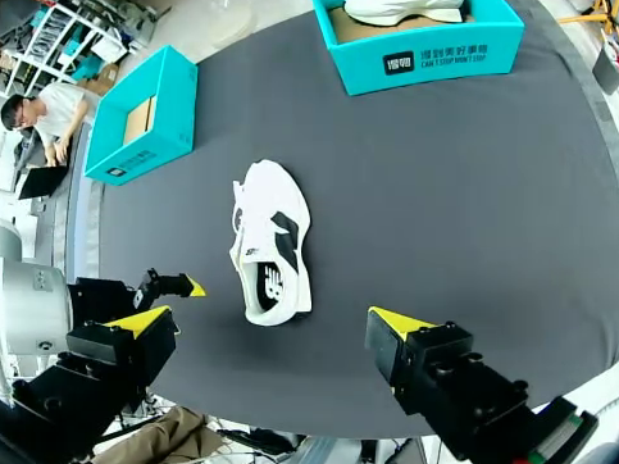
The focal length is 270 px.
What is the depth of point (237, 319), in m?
0.511
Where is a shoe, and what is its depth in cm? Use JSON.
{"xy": [271, 237], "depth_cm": 41.5}
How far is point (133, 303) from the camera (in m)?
0.277
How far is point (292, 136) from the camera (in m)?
0.523
